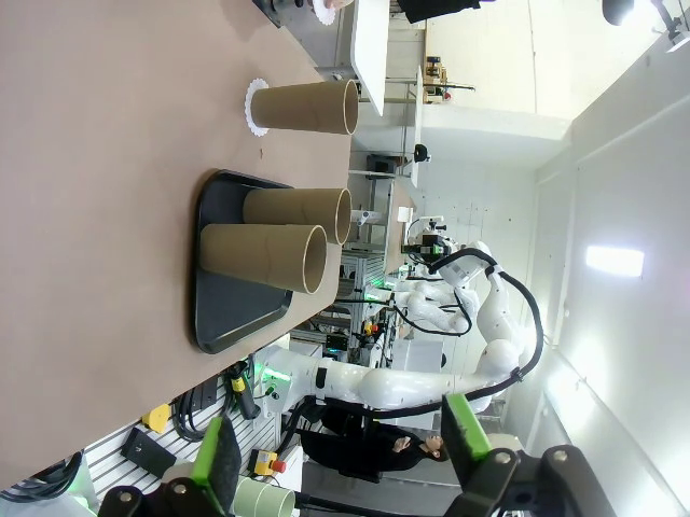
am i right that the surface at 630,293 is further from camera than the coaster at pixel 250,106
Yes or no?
Yes.
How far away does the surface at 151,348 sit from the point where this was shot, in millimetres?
Looks like 432 millimetres.
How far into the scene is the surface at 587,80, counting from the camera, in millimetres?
It's about 3343 millimetres away.
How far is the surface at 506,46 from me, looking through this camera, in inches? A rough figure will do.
The surface at 506,46 sits about 144 inches away.
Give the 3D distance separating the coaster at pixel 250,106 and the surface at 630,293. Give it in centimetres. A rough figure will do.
roughly 281 centimetres
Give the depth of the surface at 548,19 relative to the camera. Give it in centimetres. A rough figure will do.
It's about 340 centimetres away.
